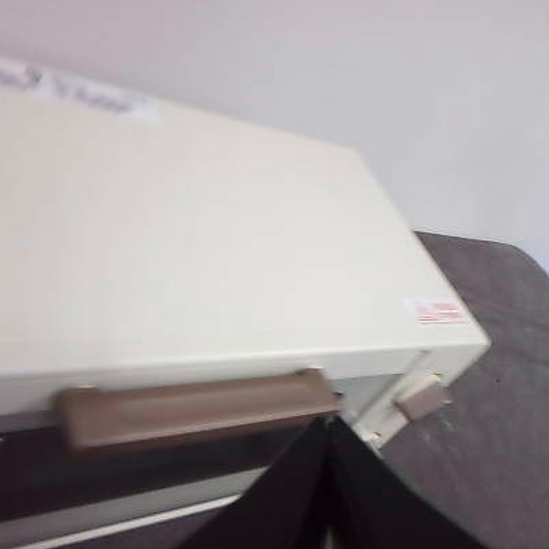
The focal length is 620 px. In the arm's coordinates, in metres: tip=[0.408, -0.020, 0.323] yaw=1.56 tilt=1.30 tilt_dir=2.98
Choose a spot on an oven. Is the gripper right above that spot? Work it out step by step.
Oven: at (155, 246)
Where the gripper would land: below the image
Error right in the image: about -0.046 m
Error up in the image: about 0.173 m
Image right, in the arm's axes = (cos(yaw), sin(yaw)) = (cos(1.56), sin(1.56)) = (0.011, 1.000)
Image up, in the arm's axes = (-sin(yaw), cos(yaw)) = (-1.000, 0.011)
Move = error right * image right + error up * image up = -0.046 * (0.011, 1.000) + 0.173 * (-1.000, 0.011) = (-0.174, -0.044) m
Target = tip + move = (0.408, -0.020) + (-0.174, -0.044) = (0.234, -0.064) m
Length of the move = sqrt((-0.174)^2 + (-0.044)^2) = 0.179 m
Lined up (within 0.02 m)? 0.179 >= 0.02, so no
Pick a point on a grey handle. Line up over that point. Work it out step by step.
Grey handle: at (196, 409)
Where the gripper would land: below the image
Error right in the image: about -0.005 m
Error up in the image: about 0.101 m
Image right, in the arm's axes = (cos(yaw), sin(yaw)) = (cos(1.56), sin(1.56)) = (0.011, 1.000)
Image up, in the arm's axes = (-sin(yaw), cos(yaw)) = (-1.000, 0.011)
Move = error right * image right + error up * image up = -0.005 * (0.011, 1.000) + 0.101 * (-1.000, 0.011) = (-0.101, -0.004) m
Target = tip + move = (0.408, -0.020) + (-0.101, -0.004) = (0.307, -0.024) m
Length of the move = sqrt((-0.101)^2 + (-0.004)^2) = 0.101 m
Lined up before the move (within 0.02 m)? 0.101 >= 0.02, so no
